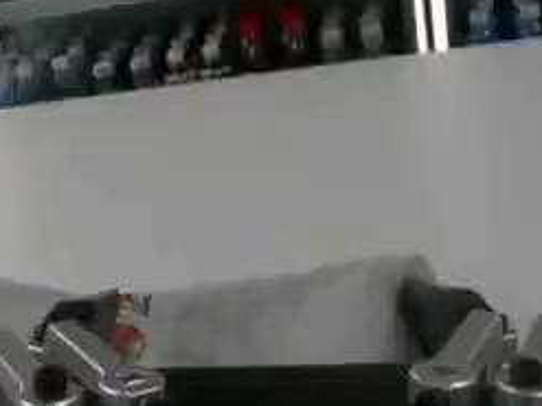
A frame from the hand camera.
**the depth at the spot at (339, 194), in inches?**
14.0

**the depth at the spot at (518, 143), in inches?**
14.6

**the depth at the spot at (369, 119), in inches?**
16.7

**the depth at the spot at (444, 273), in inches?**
11.5

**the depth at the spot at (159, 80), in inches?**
52.7

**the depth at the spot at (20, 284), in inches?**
12.9

